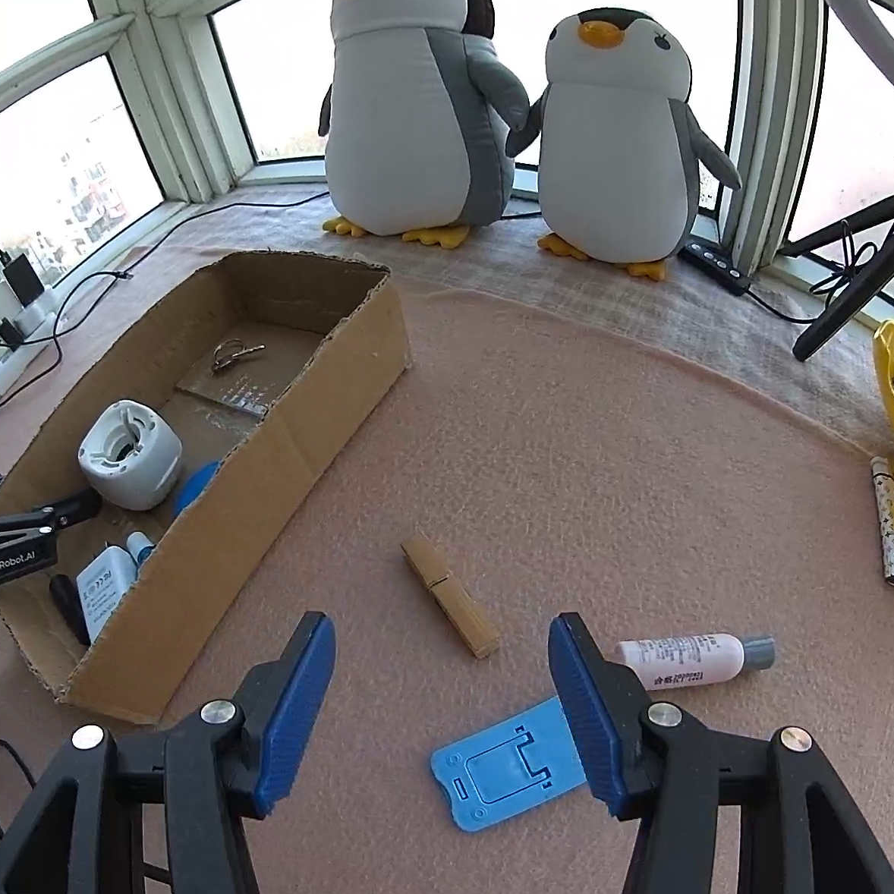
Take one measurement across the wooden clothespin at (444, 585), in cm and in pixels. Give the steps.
Physical size ≈ 6.0 cm
Endpoints: (410, 537), (492, 653)
Apparent size = √((492 - 410)² + (653 - 537)²) = 142 px
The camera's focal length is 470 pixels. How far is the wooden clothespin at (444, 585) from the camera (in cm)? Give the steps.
Distance from the camera = focal length · physical size / apparent size = 470 · 6.0 / 142 = 19.9 cm
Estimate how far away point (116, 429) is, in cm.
21.6
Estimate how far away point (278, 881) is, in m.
0.139
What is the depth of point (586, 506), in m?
0.213
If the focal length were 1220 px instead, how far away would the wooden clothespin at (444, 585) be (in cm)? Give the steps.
Distance from the camera = focal length · physical size / apparent size = 1220 · 6.0 / 142 = 51.5 cm
